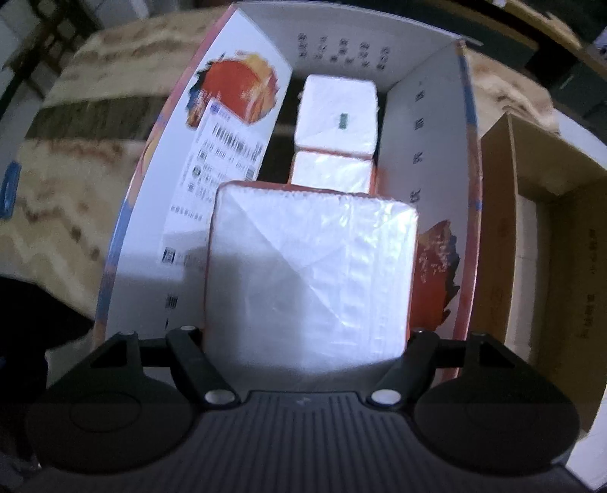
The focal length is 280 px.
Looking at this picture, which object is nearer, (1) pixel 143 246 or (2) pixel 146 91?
(1) pixel 143 246

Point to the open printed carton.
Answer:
(428, 159)

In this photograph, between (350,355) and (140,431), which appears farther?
(350,355)

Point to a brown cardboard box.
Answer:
[538,247]

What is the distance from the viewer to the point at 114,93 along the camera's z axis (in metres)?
0.434

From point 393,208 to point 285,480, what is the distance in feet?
0.262

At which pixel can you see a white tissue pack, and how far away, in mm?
(311, 273), 88 mm

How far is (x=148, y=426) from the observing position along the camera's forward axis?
0.143 ft

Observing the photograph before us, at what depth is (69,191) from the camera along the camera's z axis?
1.303ft

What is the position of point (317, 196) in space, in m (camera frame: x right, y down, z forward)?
(0.004, -0.016, 0.087)

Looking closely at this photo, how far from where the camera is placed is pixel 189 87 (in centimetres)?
15.7

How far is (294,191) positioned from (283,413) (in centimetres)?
6.3

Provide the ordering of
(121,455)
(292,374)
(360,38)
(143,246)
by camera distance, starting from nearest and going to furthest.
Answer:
(121,455) → (292,374) → (143,246) → (360,38)

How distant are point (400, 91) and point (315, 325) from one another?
0.256 m

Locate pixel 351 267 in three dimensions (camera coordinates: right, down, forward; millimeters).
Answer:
(15, 6, 88)

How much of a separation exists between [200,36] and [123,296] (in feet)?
1.927

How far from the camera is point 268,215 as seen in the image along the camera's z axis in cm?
8.8

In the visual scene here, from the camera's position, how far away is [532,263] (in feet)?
1.152

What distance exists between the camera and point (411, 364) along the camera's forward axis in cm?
7.4

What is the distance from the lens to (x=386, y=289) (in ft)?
0.287
